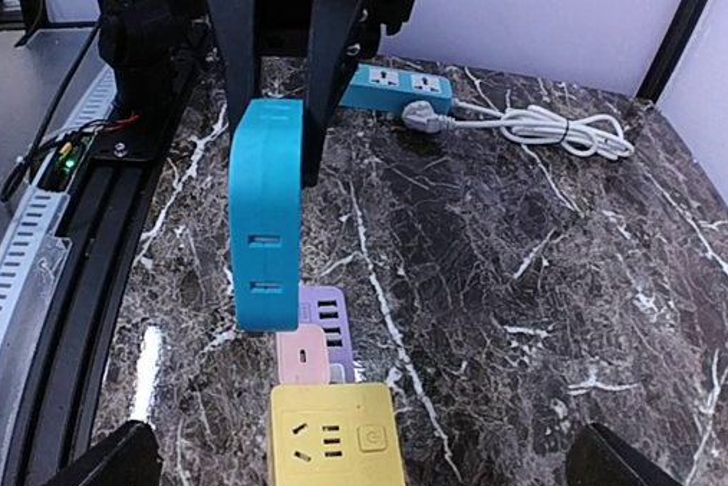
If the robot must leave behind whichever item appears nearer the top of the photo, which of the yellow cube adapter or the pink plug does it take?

The yellow cube adapter

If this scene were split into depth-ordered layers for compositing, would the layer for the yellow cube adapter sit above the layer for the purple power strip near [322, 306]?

Yes

